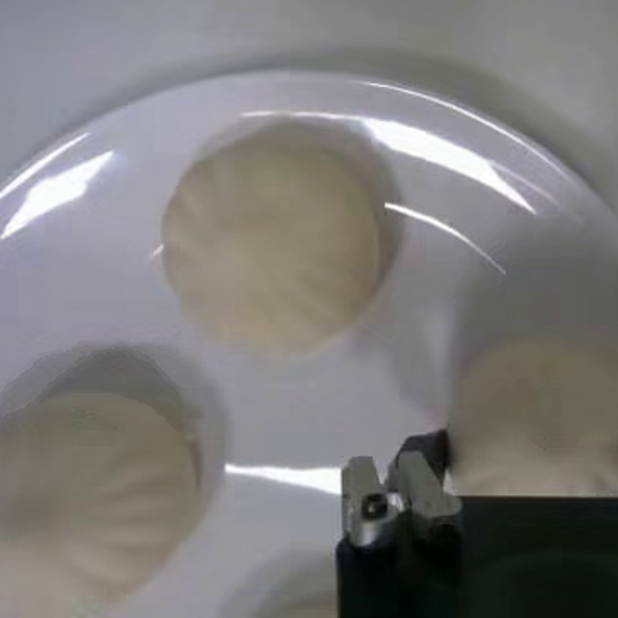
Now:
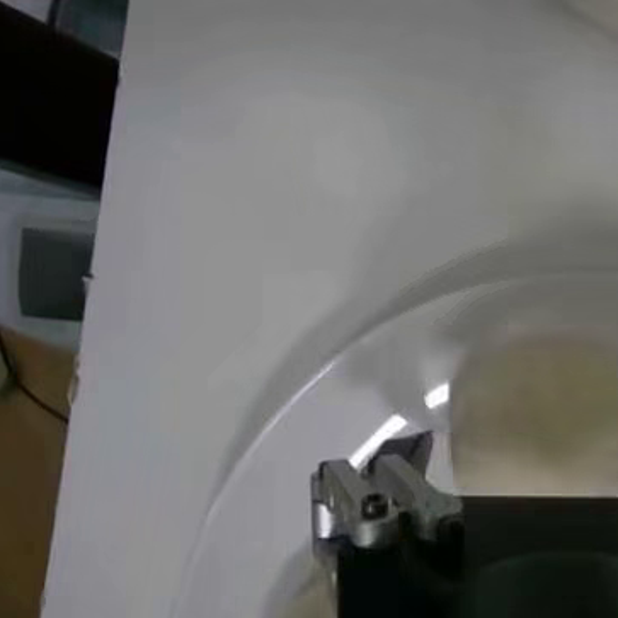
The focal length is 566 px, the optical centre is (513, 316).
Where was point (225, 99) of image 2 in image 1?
out of view
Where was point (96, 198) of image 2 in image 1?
out of view
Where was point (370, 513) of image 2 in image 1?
on the gripper
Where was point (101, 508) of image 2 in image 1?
out of view
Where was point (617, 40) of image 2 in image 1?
out of view
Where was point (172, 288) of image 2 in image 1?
out of view
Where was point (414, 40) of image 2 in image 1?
out of view
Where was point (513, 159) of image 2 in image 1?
out of view
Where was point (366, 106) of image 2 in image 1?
out of view
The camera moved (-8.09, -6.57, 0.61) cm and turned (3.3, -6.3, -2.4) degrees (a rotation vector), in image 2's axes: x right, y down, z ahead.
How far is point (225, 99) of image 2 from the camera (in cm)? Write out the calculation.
In image 1: out of view, so can't triangulate
Depth by eye ≈ 26.1 cm
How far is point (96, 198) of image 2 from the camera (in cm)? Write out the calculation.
In image 1: out of view, so can't triangulate
Depth by eye ≈ 76.0 cm
